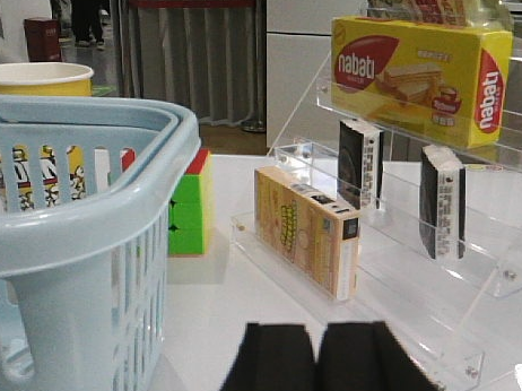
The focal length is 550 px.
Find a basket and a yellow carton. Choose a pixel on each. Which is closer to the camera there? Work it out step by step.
Basket: at (57, 283), depth ≈ 22.6 cm
Yellow carton: at (426, 79), depth ≈ 47.4 cm
Depths: 22.6 < 47.4
Closer to the camera: basket
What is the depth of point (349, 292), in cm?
50.0
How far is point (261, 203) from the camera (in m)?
0.581
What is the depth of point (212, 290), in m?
0.522
